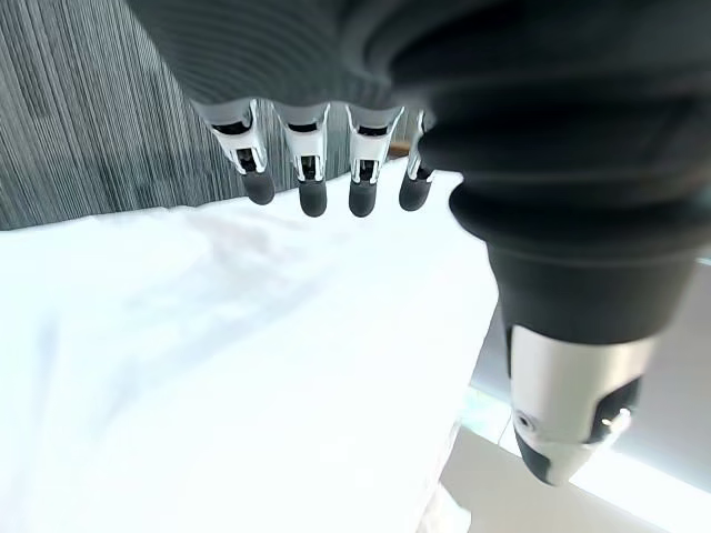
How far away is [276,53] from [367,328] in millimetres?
283

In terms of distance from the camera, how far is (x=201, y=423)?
21.9 centimetres

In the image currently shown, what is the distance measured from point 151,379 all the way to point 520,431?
0.214 metres

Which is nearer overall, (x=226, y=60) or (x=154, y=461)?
(x=226, y=60)

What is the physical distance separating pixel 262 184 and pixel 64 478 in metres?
0.178

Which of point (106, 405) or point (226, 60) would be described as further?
point (106, 405)

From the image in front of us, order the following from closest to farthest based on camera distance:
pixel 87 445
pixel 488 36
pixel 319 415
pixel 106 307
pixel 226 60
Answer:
1. pixel 488 36
2. pixel 226 60
3. pixel 87 445
4. pixel 106 307
5. pixel 319 415

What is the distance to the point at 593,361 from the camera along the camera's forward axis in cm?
6.1

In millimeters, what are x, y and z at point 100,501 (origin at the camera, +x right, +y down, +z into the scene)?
(-134, 111, 178)

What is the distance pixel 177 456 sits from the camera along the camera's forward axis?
8.11 inches

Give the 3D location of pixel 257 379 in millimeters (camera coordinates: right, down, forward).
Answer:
(-75, 68, 250)

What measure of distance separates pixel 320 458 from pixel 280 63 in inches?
10.99

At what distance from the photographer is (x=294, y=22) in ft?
0.198

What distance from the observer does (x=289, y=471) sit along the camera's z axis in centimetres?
25.7

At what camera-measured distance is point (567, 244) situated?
2.02 inches

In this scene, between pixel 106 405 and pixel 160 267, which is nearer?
pixel 106 405

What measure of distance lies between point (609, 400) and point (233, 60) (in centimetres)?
10.2

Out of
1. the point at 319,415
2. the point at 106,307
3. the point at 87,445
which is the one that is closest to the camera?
the point at 87,445

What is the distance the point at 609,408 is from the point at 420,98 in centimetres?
6.8

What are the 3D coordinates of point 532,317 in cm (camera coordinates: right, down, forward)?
(3.1, 0.6, 6.3)

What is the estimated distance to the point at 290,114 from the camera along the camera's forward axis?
10.3cm

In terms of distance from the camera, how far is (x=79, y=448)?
0.181m

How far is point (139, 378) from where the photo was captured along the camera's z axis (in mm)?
211
